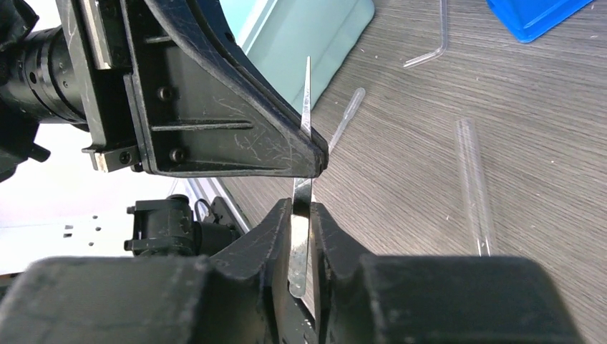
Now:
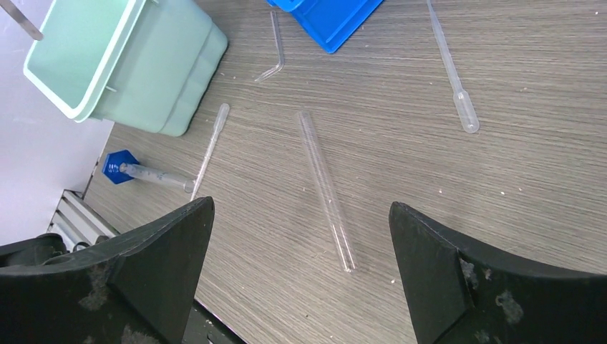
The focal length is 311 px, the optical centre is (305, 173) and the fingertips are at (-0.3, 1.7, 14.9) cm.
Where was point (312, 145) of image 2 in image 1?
[470, 166]
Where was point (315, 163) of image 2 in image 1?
[470, 189]
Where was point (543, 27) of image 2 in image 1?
out of view
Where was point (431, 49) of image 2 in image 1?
out of view
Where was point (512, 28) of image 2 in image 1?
out of view
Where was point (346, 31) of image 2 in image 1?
[561, 12]
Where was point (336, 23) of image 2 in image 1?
[549, 1]
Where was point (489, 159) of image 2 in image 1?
out of view
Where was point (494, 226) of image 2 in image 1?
out of view
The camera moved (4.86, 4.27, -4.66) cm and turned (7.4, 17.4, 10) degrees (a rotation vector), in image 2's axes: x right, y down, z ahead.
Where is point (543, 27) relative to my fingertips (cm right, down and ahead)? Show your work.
Same point in image 1: out of view, so can't triangulate
Depth ≈ 24.9 cm
Right of the camera ≈ 19.4 cm
Down from the camera ≈ -11.8 cm
Offset = (right, down, depth) − fingertips = (19.4, -11.8, 24.9) − (-0.3, 1.7, 14.9) = (19.7, -13.5, 10.0) cm
Between the fingers? no
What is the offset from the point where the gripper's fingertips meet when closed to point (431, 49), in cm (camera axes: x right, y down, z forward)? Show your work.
Same point in image 1: out of view, so can't triangulate
Depth ≈ 29.5 cm
Right of the camera ≈ 12.2 cm
Down from the camera ≈ -11.8 cm
Offset = (right, down, depth) − fingertips = (12.2, -11.8, 29.5) − (-0.3, 1.7, 14.9) = (12.5, -13.5, 14.6) cm
Between the fingers? no
